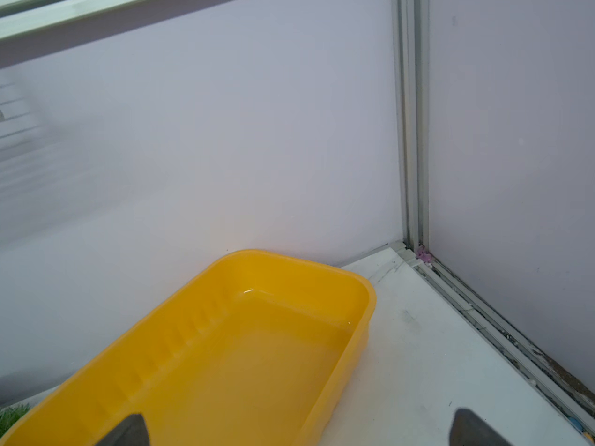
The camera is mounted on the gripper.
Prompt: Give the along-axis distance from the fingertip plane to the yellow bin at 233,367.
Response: about 23.2 cm

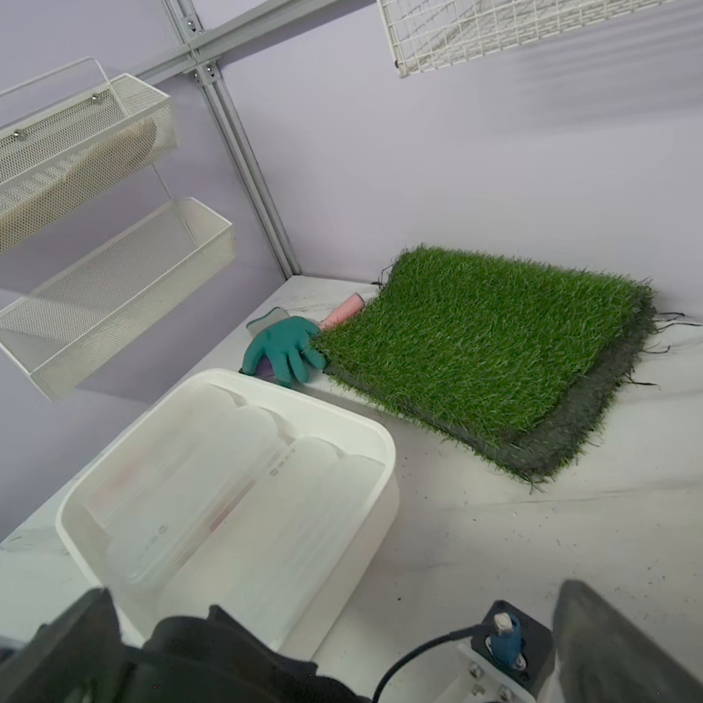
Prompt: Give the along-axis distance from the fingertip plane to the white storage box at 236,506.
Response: about 30.0 cm

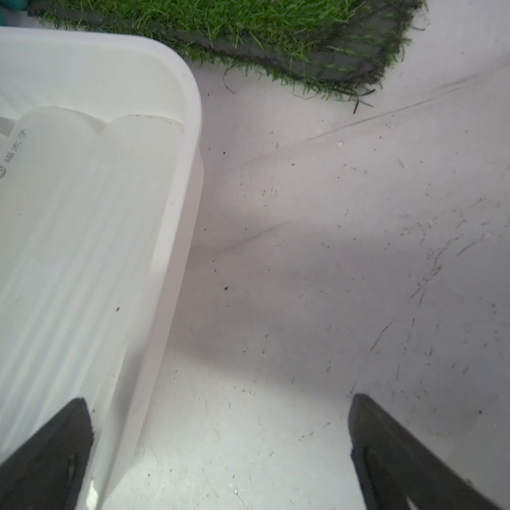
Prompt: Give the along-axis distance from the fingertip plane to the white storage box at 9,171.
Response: about 14.0 cm

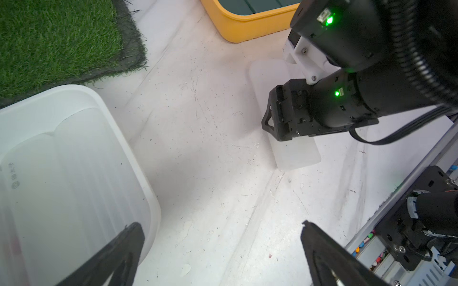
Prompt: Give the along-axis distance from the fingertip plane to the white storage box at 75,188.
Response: about 11.4 cm

